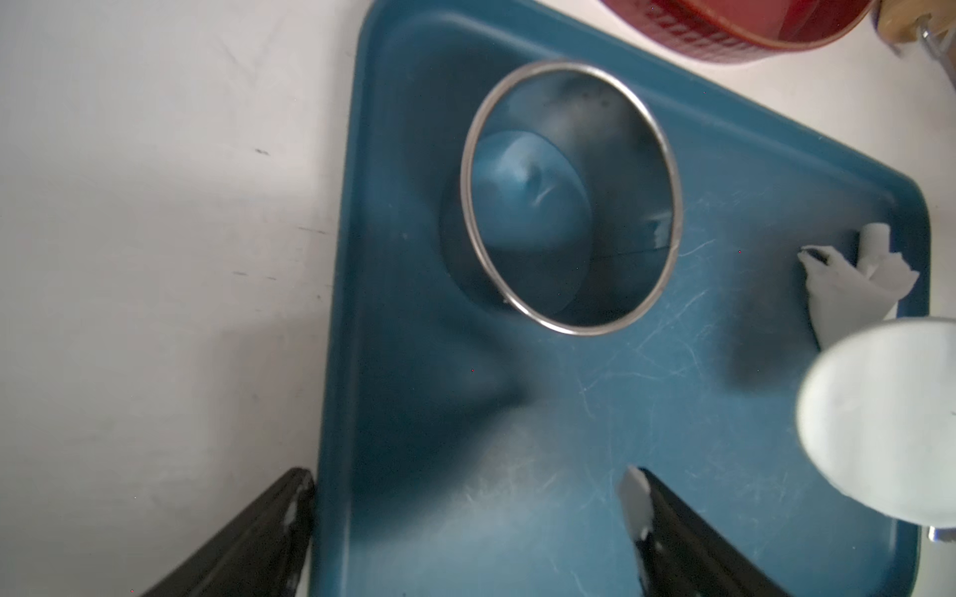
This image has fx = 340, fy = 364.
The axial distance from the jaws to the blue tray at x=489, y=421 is 2.6 cm.
